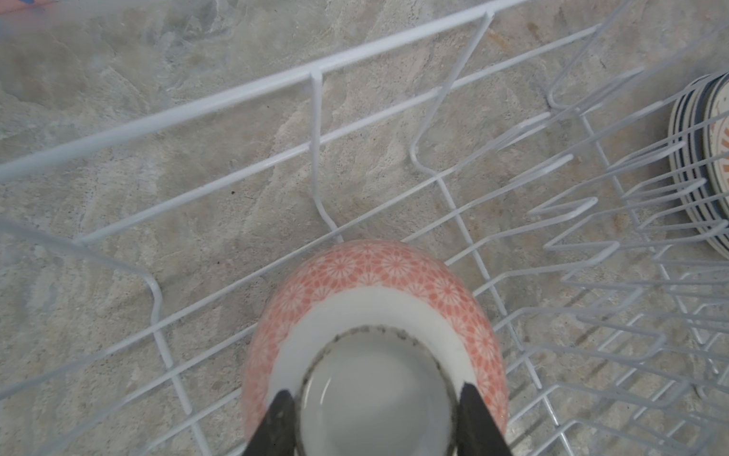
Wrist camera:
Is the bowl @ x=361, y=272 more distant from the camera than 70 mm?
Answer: Yes.
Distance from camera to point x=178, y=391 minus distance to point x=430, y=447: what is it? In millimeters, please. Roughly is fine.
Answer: 105
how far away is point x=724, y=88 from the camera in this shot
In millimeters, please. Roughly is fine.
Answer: 282
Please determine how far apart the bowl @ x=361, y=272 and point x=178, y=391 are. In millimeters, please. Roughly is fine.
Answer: 151
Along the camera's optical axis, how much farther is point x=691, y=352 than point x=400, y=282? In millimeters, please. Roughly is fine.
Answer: 161
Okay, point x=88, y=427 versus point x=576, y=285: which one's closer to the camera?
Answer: point x=88, y=427
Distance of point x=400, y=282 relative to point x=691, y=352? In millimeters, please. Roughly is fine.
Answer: 324
